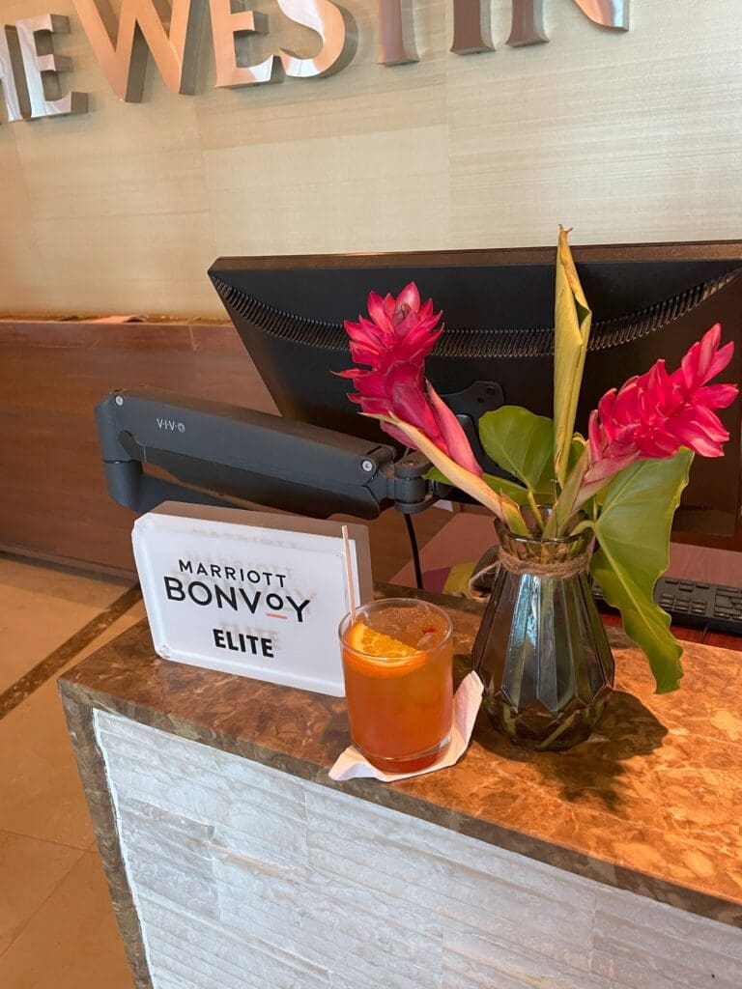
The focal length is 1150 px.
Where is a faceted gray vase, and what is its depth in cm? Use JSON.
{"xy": [543, 644], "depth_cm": 75.8}
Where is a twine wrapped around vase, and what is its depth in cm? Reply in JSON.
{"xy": [523, 569], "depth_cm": 75.0}
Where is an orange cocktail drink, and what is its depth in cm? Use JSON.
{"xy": [399, 683], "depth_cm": 73.9}
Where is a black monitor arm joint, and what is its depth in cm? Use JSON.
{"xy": [249, 459], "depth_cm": 87.9}
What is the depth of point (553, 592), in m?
0.75
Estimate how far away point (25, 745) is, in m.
1.86
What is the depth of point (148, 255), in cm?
222.9
